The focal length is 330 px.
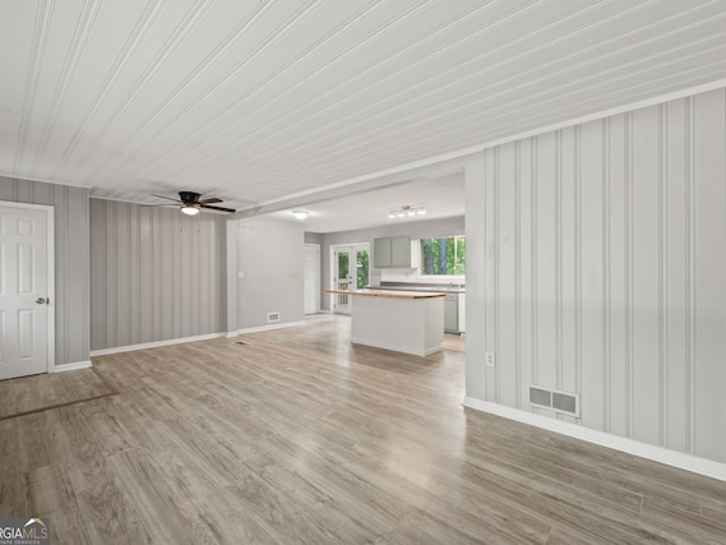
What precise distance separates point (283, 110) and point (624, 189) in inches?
101

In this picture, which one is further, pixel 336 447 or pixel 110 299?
pixel 110 299

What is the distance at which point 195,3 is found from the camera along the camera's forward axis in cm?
149

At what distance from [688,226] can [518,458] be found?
76.1 inches

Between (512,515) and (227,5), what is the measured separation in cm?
284

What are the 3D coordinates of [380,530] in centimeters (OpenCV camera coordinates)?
(9, 129, 166)

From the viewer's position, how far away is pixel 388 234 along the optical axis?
8721 mm

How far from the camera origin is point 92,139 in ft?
10.1

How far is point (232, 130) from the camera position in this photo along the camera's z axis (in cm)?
285

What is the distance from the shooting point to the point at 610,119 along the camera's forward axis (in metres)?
2.41

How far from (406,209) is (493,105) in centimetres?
396

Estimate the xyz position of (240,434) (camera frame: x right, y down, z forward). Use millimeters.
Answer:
(-974, 1298, 2711)

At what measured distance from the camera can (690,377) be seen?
6.90ft

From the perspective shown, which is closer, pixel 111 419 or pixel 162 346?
pixel 111 419

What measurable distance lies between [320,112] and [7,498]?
10.0ft

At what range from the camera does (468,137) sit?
2.90 metres

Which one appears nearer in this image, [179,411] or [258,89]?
[258,89]

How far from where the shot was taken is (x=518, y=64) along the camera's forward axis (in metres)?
1.84

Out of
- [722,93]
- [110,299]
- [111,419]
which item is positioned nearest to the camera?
[722,93]

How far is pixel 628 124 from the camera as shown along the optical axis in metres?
2.34

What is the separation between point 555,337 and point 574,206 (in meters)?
1.07

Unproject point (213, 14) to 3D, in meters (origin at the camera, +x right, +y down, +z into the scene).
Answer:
(-0.68, -1.17, 1.55)

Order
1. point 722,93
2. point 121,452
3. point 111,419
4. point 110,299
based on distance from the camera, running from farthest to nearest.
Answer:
1. point 110,299
2. point 111,419
3. point 121,452
4. point 722,93
